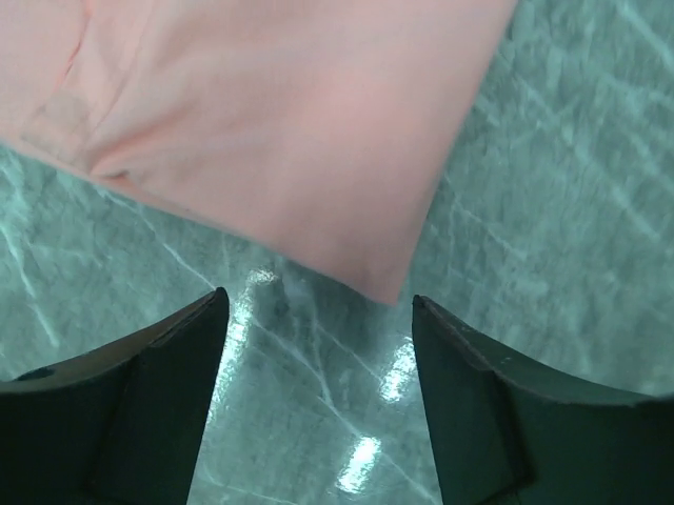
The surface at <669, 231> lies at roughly 23.9 centimeters from the camera.
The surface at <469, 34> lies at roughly 21.7 centimeters from the camera.
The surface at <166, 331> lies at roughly 10.3 centimeters from the camera.
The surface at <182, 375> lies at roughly 10.7 centimeters from the camera.
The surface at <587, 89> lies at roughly 24.1 centimeters from the camera.
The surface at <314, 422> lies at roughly 22.4 centimeters from the camera.
